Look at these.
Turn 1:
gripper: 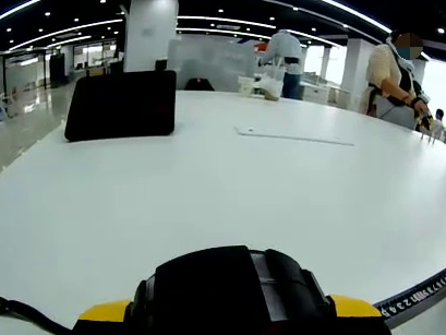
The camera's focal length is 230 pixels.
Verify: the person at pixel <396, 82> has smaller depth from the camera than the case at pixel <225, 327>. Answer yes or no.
No

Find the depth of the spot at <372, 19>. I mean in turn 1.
346.1 cm

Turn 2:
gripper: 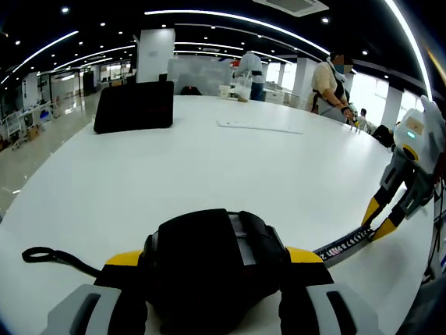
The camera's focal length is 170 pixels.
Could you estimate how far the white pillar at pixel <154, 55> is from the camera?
406.7 cm

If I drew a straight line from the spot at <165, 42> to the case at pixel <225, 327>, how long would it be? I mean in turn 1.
576.1 cm

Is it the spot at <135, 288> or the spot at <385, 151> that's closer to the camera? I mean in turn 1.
The spot at <135, 288>

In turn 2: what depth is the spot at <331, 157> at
39.9 cm

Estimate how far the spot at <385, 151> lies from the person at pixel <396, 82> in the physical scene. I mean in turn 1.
110.9 cm

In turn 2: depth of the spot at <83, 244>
11.5 cm

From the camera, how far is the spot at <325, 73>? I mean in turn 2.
116.4 cm

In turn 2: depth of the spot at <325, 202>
22.8 cm

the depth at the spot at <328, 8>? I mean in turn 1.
395.4 cm

